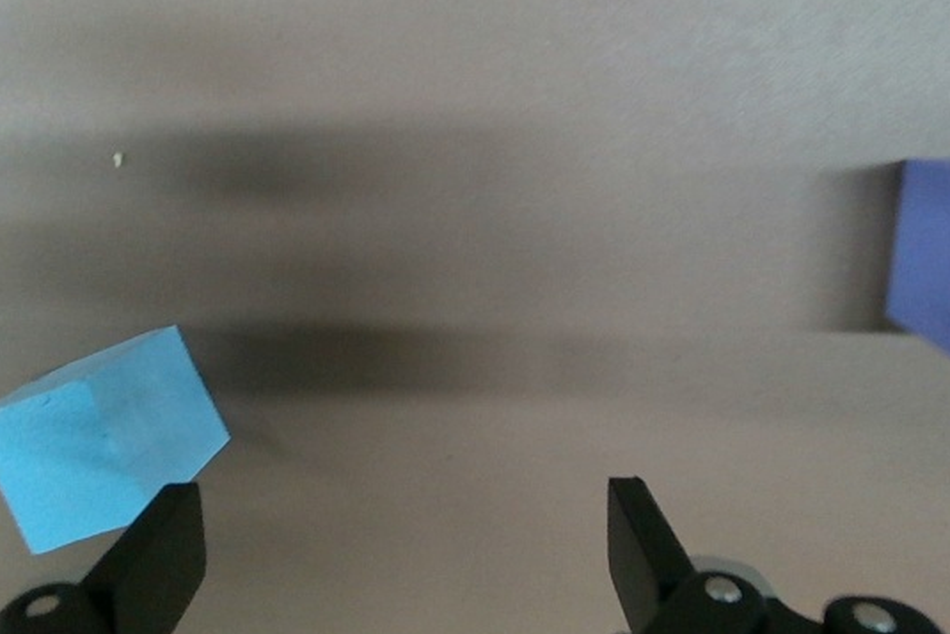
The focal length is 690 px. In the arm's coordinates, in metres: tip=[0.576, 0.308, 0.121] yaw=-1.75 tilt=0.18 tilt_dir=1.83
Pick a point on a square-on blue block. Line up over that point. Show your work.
Square-on blue block: at (82, 444)
Where the gripper would land: (471, 333)
Gap right in the picture ≈ -0.118 m
Gap up in the picture ≈ -0.016 m
Picture right, in the arm's axes = (cos(yaw), sin(yaw)) = (cos(-1.75), sin(-1.75)) = (-0.178, -0.984)
Picture up, in the arm's axes = (-sin(yaw), cos(yaw)) = (0.984, -0.178)
Move = gap right × picture right + gap up × picture up = -0.118 × (-0.178, -0.984) + (-0.016) × (0.984, -0.178) = (0.005, 0.119) m
Target = tip + move = (0.576, 0.308) + (0.005, 0.119) = (0.581, 0.427) m
Distance to move = √(0.005² + 0.119²) = 0.119 m
Already lined up (within 0.02 m)? 0.119 ≥ 0.02, so no
